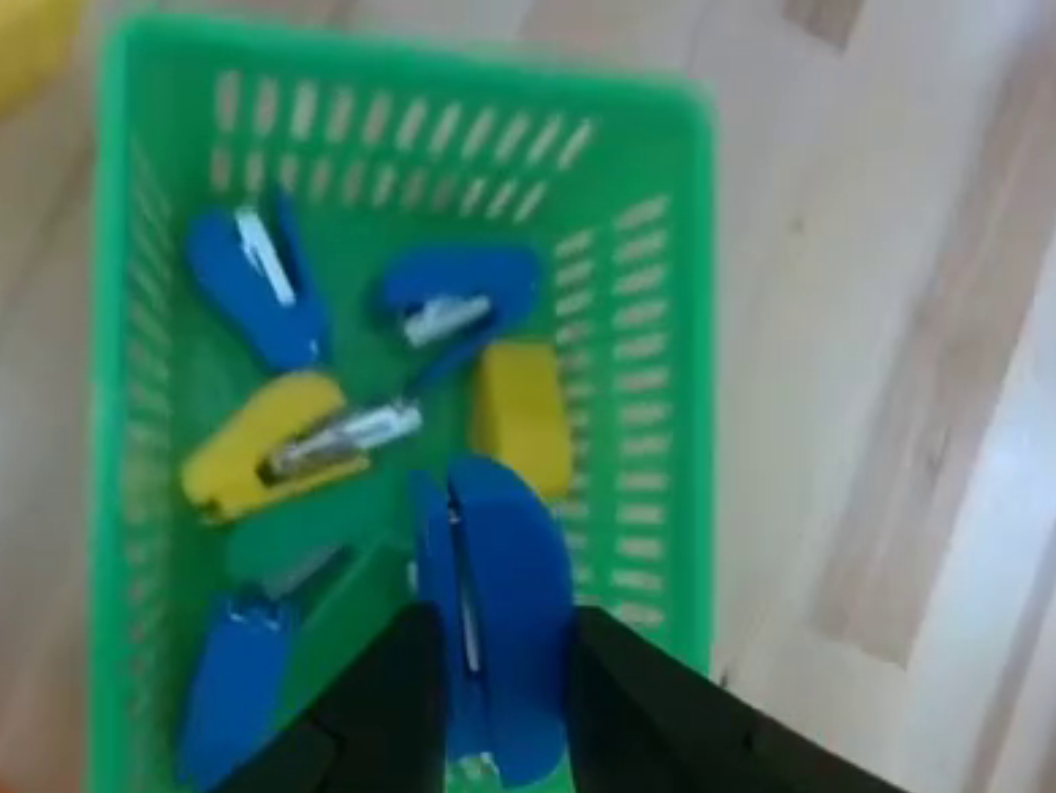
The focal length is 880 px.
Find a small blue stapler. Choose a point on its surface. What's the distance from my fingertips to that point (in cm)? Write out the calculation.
Where the fingertips would meet: at (513, 643), depth ≈ 11.0 cm
Small blue stapler: at (489, 544), depth ≈ 10.5 cm
Ahead = object depth - fingertip depth = 10.5 - 11.0 = -0.5 cm
Right of the fingertips ≈ -0.3 cm
Down from the fingertips ≈ -1.3 cm
Straight-line distance = √(ahead² + right² + down²) = √((-0.5)² + (-0.3)² + (-1.3)²) = 1.4 cm
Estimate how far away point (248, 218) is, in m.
0.18
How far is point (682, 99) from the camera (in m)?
0.17
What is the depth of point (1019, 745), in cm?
26.6
